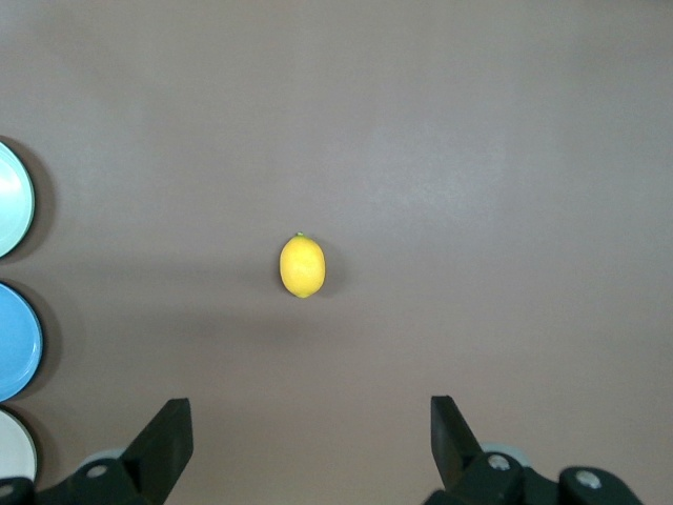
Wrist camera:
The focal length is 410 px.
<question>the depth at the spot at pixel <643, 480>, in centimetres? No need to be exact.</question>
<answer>63</answer>
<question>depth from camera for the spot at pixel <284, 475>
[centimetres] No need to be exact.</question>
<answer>64</answer>
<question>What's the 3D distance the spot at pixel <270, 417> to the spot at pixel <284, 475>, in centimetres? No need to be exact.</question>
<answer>10</answer>
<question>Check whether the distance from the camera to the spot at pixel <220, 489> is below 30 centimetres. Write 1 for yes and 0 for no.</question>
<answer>0</answer>
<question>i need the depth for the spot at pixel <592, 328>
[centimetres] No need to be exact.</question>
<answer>62</answer>
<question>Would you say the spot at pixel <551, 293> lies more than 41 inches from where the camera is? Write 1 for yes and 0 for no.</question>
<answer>0</answer>
